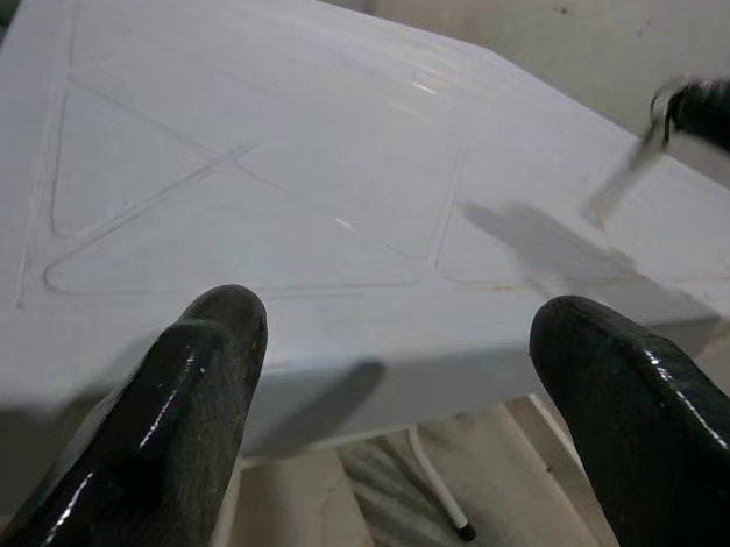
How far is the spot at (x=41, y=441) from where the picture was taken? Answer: 10.9 cm
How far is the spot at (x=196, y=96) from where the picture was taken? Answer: 30.5 cm
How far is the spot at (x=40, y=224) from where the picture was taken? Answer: 16.2 cm
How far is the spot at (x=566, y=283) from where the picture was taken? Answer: 24.8 cm
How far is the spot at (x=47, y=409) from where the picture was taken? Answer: 10.8 cm
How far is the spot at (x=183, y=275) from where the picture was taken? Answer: 16.4 cm
